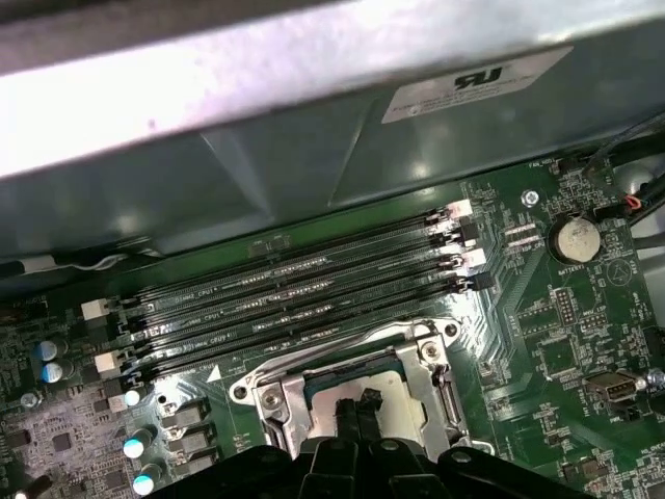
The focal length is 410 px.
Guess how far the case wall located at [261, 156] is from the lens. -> 8.1 centimetres from the camera.
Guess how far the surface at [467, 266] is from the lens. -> 17.2 centimetres from the camera.
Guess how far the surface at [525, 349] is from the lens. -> 18.6 centimetres from the camera.
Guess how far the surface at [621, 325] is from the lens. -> 19.0 centimetres from the camera.
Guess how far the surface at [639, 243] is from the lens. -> 20.7 centimetres from the camera.
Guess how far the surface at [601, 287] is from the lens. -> 19.0 centimetres from the camera.
